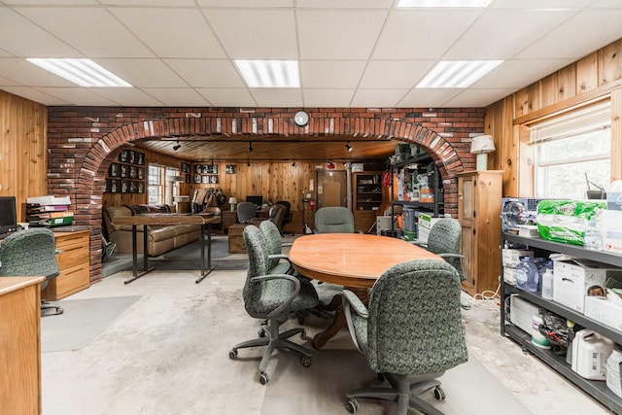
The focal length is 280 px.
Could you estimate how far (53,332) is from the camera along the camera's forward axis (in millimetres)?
2562

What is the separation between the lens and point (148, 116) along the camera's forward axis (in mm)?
3971

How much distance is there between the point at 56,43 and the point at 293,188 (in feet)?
24.0

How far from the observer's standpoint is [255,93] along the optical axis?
3484mm

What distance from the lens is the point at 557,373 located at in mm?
1998

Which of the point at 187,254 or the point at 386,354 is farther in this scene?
the point at 187,254

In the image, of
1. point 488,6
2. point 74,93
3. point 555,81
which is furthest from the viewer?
point 74,93

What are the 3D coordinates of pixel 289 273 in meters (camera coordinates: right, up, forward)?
(-0.22, -0.65, 2.73)

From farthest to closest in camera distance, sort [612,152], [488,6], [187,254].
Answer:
[187,254], [612,152], [488,6]

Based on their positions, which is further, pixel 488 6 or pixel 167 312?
pixel 167 312

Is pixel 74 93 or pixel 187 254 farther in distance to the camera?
pixel 187 254

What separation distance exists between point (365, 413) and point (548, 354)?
5.06 ft

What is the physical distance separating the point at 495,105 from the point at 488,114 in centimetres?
15

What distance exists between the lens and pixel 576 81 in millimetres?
2629

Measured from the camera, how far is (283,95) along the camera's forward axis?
140 inches

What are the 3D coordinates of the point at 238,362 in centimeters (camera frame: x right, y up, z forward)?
(-55, -118, 213)

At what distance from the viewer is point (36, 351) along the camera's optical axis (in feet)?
4.39

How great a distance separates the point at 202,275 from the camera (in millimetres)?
4246

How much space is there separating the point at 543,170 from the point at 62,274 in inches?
232

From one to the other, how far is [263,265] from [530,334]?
7.52ft

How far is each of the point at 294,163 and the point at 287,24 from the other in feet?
23.1

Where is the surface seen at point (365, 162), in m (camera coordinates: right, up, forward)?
(1.84, 1.50, 9.31)

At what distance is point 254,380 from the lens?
191 centimetres
